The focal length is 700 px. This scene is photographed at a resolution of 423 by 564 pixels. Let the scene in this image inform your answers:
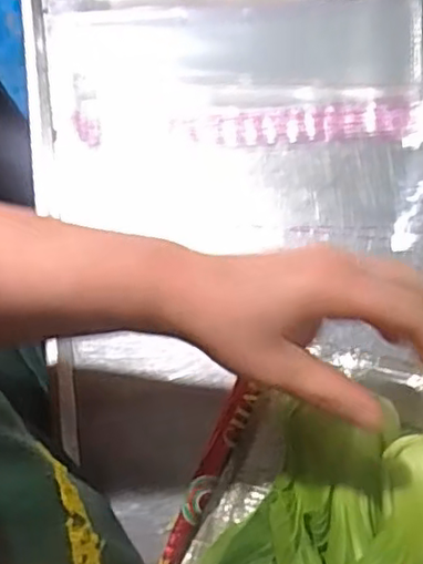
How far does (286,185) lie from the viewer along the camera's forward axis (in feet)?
1.606

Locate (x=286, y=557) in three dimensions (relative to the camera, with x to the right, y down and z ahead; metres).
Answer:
(0.041, 0.149, 0.370)

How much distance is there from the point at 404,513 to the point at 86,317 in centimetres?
18.3

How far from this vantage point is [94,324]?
1.153 ft

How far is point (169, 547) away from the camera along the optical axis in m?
0.413

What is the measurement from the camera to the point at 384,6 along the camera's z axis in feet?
1.622

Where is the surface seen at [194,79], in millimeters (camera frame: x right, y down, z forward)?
(-10, -141, 509)

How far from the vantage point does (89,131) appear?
51.2cm

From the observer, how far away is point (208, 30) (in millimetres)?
519

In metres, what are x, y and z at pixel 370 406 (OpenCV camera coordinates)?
(0.073, 0.057, 0.312)

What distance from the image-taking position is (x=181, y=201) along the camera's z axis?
511 millimetres

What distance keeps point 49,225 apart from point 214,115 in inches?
7.94

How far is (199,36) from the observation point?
0.520m

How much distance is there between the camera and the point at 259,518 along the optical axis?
1.294ft

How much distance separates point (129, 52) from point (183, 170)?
0.093m
